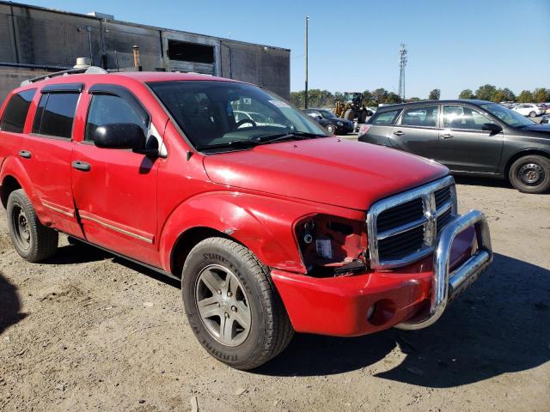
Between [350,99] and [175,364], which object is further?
[350,99]

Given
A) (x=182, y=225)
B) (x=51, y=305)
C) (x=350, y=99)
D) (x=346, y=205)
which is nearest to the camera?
(x=346, y=205)

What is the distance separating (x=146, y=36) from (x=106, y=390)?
1192 inches

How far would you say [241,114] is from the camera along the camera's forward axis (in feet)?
12.2

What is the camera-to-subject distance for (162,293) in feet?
12.9

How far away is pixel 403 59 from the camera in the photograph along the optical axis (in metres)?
76.8

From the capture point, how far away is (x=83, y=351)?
3.06m

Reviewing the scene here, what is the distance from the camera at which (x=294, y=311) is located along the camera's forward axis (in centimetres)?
243

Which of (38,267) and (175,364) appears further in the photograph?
(38,267)

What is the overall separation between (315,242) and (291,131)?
137cm

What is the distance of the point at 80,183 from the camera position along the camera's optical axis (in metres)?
3.69

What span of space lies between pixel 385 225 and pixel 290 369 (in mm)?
1139

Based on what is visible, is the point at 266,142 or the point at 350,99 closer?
the point at 266,142

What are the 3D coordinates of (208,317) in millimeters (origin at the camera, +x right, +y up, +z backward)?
(-436, -729, -2902)

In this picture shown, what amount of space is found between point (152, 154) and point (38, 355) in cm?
158

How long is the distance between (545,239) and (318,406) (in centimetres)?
410

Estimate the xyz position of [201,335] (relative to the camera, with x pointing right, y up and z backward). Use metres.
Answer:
(-0.49, -0.86, -2.94)

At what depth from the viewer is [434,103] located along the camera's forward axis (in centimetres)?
870

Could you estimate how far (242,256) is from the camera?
2537mm

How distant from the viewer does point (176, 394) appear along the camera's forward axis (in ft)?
8.55

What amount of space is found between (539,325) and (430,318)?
1.38 meters

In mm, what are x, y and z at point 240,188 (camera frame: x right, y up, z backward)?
(-205, 104, -2607)

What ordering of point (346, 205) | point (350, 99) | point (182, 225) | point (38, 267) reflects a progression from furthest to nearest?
1. point (350, 99)
2. point (38, 267)
3. point (182, 225)
4. point (346, 205)
